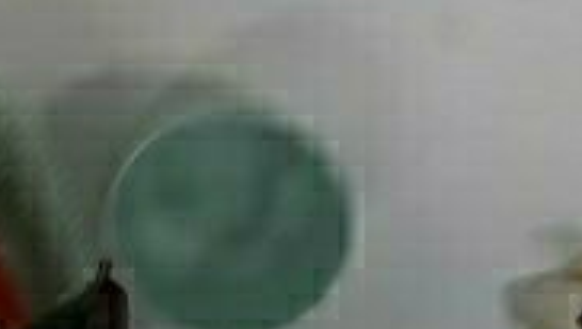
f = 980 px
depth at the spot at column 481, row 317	0.510 metres
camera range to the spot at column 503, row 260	0.514 metres
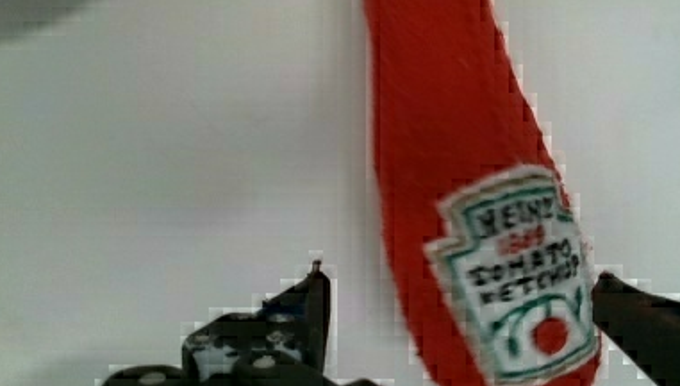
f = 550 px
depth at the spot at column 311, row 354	0.115 metres
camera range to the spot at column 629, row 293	0.149 metres
